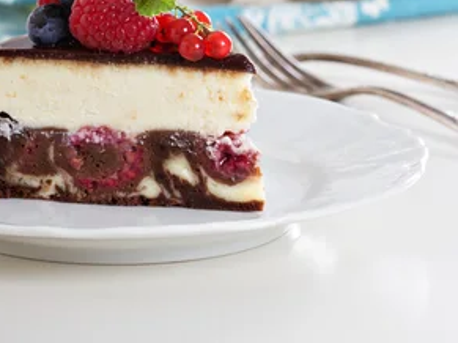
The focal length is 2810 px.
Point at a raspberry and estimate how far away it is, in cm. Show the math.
Location: (110, 21)
Opposite edges: (74, 3), (151, 41)
Size in pixels = sqrt((151 - 74)^2 + (41 - 3)^2) = 86 px
Physical size: about 2.5 cm
Distance = focal length * physical size / size in pixels = 2810 * 2.5 / 86 = 81.7 cm
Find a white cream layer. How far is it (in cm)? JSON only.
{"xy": [106, 95], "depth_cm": 82.4}
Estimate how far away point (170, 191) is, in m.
0.815
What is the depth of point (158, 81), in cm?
82.0
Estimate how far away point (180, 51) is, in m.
0.822
